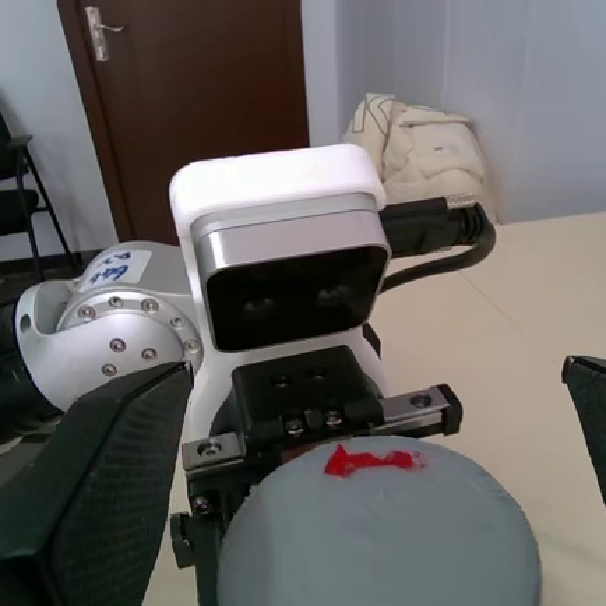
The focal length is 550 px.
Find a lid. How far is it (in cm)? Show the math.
Pixel: (383, 536)
Edges: (219, 553), (538, 553)
Span in pixels = 538 − 219 = 319 px
True span ≈ 4.7 cm
Distance from the camera = focal length × true span ÷ span in pixels = 550 × 4.7 ÷ 319 = 8.1 cm
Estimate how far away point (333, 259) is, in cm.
12.1
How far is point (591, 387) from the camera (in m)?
0.093
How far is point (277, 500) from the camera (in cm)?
8.7
